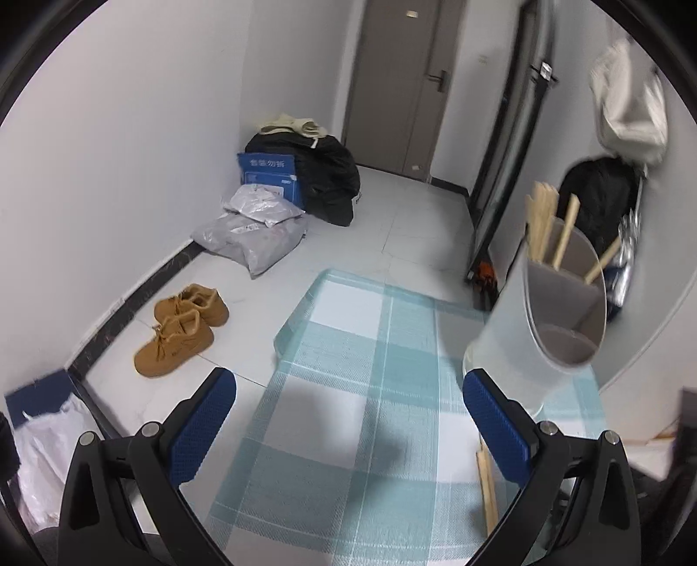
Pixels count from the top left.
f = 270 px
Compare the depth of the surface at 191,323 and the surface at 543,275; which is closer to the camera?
The surface at 543,275.

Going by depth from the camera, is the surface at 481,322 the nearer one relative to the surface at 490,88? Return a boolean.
True

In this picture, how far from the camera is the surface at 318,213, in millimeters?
About 1351 mm.

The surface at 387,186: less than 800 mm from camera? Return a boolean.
False

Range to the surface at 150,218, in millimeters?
About 690 mm.

